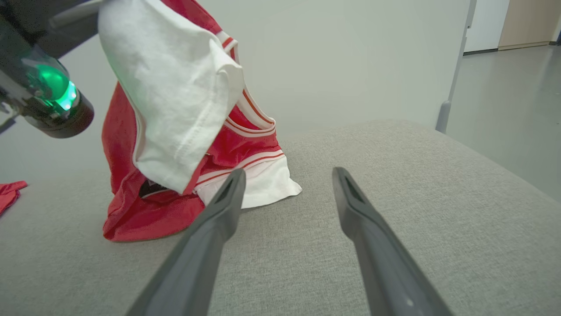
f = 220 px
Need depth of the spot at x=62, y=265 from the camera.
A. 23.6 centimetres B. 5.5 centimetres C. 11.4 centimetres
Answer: A.
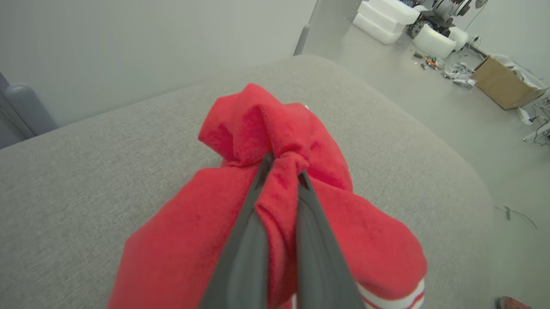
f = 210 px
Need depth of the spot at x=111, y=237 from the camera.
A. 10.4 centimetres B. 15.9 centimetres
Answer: B.
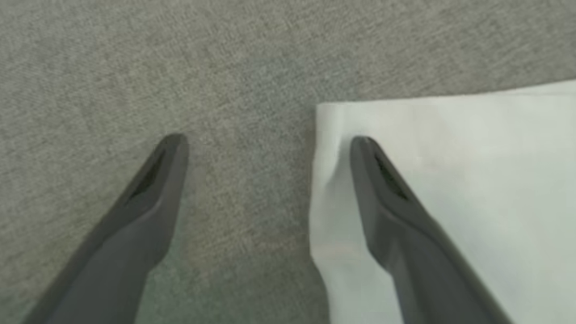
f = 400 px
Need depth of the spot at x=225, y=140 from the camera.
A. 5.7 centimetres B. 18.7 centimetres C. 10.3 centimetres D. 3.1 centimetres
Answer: C.
